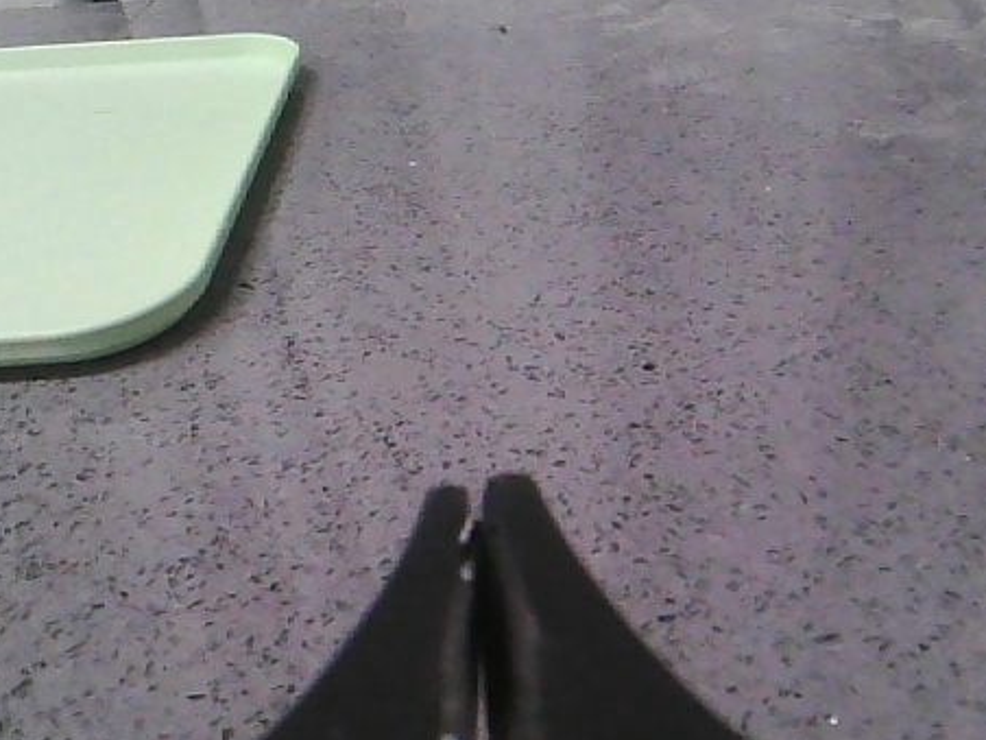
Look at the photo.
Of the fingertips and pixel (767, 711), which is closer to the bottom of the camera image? Pixel (767, 711) is nearer the bottom of the camera image than the fingertips.
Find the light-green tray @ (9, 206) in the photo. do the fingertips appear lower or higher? In the photo, the fingertips appear lower than the light-green tray @ (9, 206).
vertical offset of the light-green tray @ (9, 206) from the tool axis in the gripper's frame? It's 4.1 centimeters down in the gripper's frame.
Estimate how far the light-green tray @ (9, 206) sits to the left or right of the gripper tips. Should be 16.7 centimeters left.
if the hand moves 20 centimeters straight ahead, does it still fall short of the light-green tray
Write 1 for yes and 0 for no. 1
